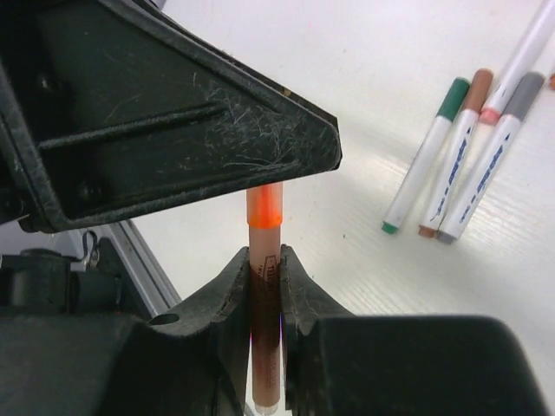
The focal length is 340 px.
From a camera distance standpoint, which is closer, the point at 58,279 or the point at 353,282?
the point at 353,282

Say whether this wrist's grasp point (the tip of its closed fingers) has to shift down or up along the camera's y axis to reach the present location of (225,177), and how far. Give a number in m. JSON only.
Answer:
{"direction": "up", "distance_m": 0.029}

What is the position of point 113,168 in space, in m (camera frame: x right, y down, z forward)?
(-0.048, -0.012, 0.099)

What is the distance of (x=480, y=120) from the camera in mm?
232

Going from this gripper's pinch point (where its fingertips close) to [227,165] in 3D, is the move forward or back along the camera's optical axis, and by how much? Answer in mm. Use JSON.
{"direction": "back", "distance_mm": 49}

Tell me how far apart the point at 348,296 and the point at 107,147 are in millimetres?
221

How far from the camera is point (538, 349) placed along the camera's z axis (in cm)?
19.4

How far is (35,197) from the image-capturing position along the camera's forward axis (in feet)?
0.302

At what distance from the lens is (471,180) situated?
0.225m

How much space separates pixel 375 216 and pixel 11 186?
231 millimetres

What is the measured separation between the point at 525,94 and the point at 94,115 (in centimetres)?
24.5

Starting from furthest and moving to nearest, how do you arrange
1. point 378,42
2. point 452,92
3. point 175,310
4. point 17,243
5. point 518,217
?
point 17,243
point 378,42
point 452,92
point 518,217
point 175,310

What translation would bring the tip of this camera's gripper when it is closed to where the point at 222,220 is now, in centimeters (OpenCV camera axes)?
(-5.7, -0.8, 22.6)

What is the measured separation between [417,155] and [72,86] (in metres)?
0.226

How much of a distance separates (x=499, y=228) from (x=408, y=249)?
60 mm

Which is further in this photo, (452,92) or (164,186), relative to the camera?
(452,92)

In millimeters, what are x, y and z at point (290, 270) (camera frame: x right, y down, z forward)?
(4, 19, 111)

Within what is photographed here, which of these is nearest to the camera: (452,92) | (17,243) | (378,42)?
(452,92)

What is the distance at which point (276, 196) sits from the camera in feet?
0.386

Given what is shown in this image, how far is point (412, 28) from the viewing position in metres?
0.278

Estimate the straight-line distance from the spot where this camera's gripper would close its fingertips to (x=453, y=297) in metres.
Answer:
0.148

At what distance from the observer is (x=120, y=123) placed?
3.72 inches

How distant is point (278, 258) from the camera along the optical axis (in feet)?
0.404

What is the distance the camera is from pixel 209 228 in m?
0.387

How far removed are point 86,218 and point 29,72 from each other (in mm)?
40

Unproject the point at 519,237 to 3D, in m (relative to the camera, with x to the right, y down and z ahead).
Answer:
(0.148, 0.016, 0.210)
